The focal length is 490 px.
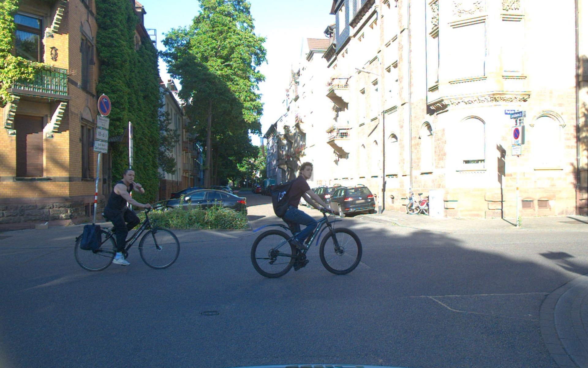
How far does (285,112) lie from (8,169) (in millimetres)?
63345

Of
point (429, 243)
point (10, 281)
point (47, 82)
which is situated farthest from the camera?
point (47, 82)

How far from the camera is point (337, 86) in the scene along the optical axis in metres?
36.2

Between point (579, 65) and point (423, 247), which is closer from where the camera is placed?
point (423, 247)

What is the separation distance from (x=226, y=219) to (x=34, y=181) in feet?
22.0

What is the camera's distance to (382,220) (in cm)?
2117

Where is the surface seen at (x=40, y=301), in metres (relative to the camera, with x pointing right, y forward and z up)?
(-3.39, 6.49, -1.50)

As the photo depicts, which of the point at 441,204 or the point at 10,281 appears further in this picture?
the point at 441,204

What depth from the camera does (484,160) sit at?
2001 centimetres

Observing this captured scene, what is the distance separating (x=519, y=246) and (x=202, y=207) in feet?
36.8

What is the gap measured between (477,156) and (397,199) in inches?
263

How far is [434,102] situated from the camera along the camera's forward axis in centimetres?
2115

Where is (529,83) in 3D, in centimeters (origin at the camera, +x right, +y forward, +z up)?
(902, 1931, 361)

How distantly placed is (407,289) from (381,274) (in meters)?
1.14

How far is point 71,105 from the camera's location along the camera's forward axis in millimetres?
18359

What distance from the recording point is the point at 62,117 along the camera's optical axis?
1757 centimetres

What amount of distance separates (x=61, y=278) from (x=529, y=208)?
1752 centimetres

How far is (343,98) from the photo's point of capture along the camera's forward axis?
119 feet

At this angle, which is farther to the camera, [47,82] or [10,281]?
[47,82]

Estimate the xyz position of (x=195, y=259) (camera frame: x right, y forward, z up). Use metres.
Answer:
(-2.09, 10.00, -1.51)

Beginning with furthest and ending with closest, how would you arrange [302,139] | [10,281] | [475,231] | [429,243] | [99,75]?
[302,139] → [99,75] → [475,231] → [429,243] → [10,281]

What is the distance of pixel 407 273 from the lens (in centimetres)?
825

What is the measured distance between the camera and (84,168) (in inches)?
807
